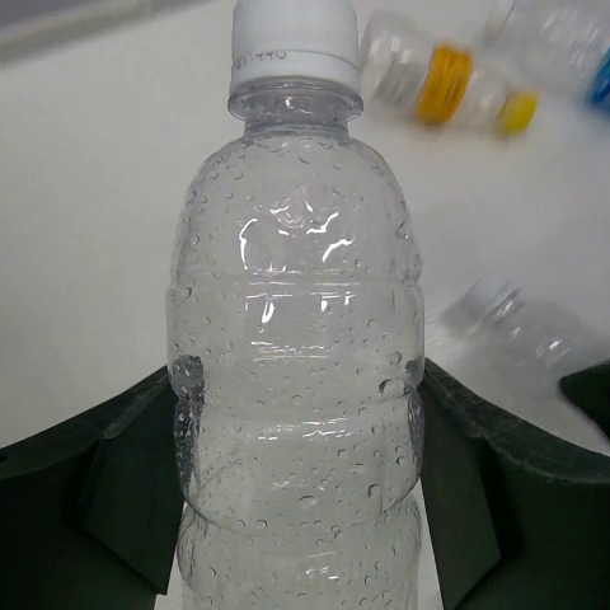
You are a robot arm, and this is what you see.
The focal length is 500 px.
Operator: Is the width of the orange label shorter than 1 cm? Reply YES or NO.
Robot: NO
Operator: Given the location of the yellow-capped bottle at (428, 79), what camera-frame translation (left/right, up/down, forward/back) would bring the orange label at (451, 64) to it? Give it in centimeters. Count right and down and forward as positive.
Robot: (-1.6, +1.0, +0.3)
